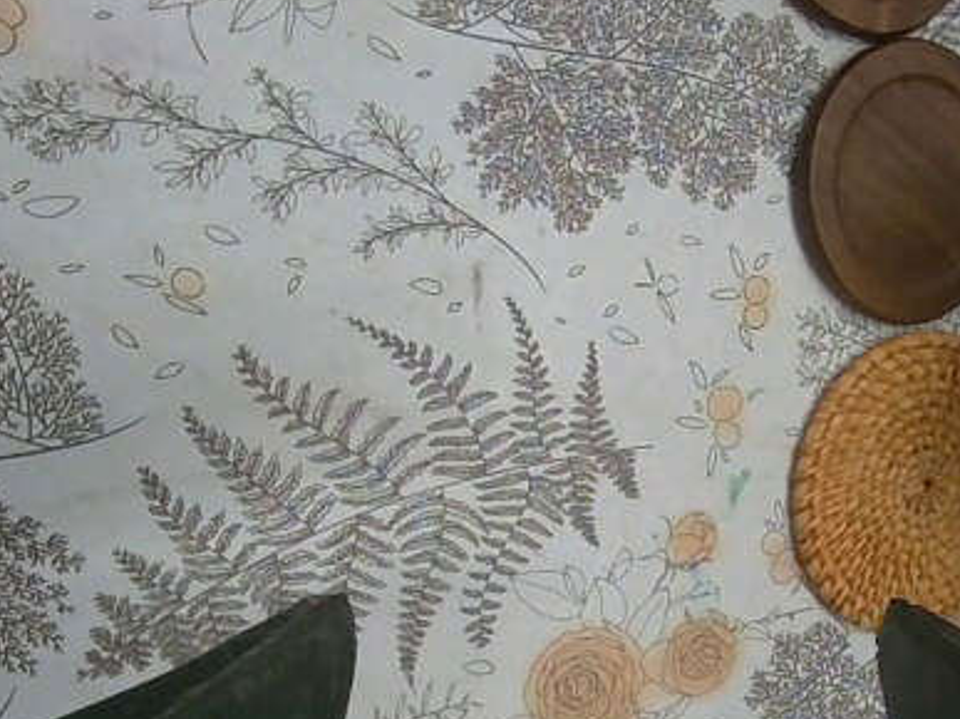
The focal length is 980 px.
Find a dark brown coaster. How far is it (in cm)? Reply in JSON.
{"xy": [906, 154], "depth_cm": 31.4}
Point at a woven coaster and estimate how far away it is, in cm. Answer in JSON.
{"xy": [911, 459], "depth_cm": 34.0}
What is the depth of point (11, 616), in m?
0.228
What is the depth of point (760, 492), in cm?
31.8
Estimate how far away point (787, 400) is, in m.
0.317
